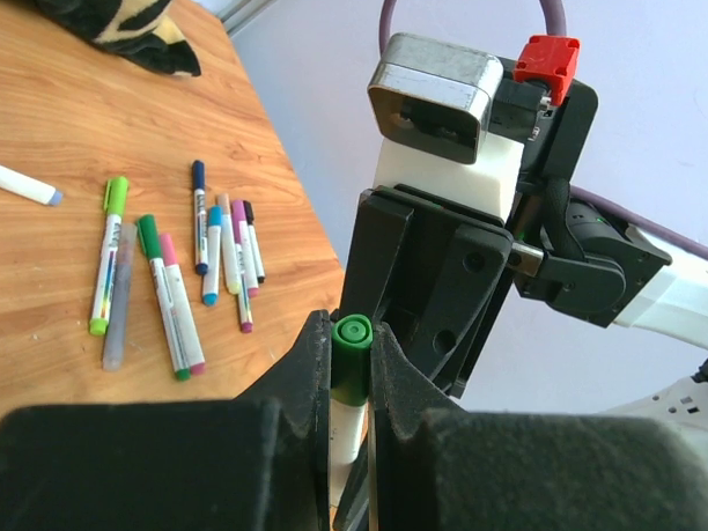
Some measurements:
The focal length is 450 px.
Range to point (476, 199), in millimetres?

About 181 mm.

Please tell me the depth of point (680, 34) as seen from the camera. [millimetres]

About 613 mm.

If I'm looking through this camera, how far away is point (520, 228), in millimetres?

About 266 mm.

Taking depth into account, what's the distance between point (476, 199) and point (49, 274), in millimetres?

About 263 mm.

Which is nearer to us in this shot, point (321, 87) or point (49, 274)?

Point (49, 274).

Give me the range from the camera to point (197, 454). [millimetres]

About 32 mm.

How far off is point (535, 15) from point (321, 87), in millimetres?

About 348 mm.

